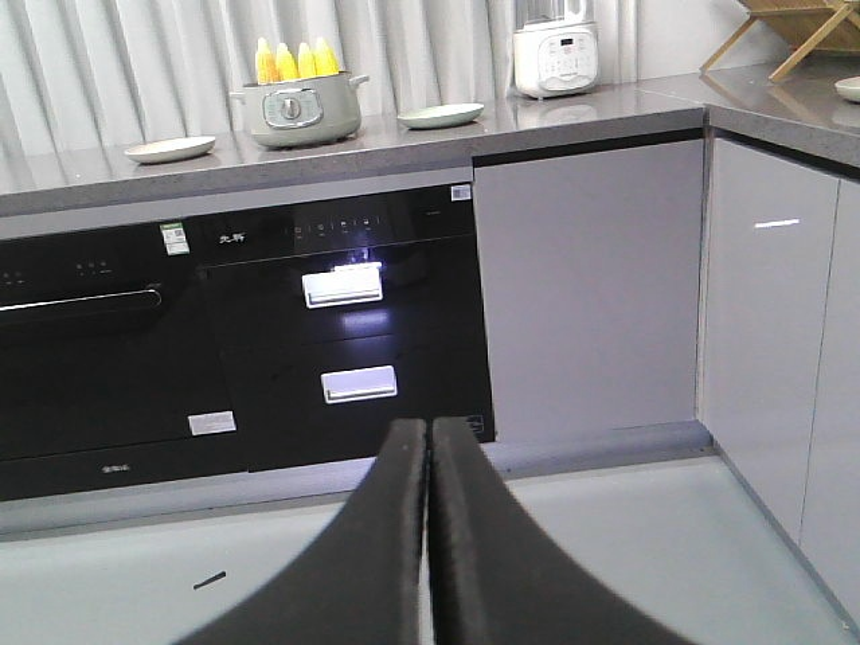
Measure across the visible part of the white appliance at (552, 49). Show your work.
Real span: about 21.1 cm
Opposite edges: (513, 49), (597, 49)
Span in the image = 597 - 513 = 84 px
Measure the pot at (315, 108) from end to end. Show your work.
Real span: about 23.9 cm
Opposite edges: (245, 118), (357, 103)
Span in the image = sqrt((357 - 245)^2 + (118 - 103)^2) = 113 px
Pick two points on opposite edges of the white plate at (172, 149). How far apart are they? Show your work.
Real span: about 17.8 cm
Opposite edges: (127, 155), (212, 145)
Span in the image = sqrt((212 - 127)^2 + (155 - 145)^2) = 86 px
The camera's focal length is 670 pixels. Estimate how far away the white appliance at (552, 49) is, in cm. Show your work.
Depth = focal length * real span / span in the image = 670 * 21.1 / 84 = 168.3 cm
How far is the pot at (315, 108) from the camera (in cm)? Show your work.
Depth = focal length * real span / span in the image = 670 * 23.9 / 113 = 141.7 cm
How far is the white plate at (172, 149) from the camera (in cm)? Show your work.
Depth = focal length * real span / span in the image = 670 * 17.8 / 86 = 138.7 cm
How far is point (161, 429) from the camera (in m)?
1.54
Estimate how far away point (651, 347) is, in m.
1.50
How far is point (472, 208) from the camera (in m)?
1.37
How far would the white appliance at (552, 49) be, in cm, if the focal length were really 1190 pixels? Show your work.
Depth = focal length * real span / span in the image = 1190 * 21.1 / 84 = 298.9 cm
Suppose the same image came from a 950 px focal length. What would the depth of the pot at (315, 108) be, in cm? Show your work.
Depth = focal length * real span / span in the image = 950 * 23.9 / 113 = 200.9 cm
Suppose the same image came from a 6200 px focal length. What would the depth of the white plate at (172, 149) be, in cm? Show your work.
Depth = focal length * real span / span in the image = 6200 * 17.8 / 86 = 1283.3 cm
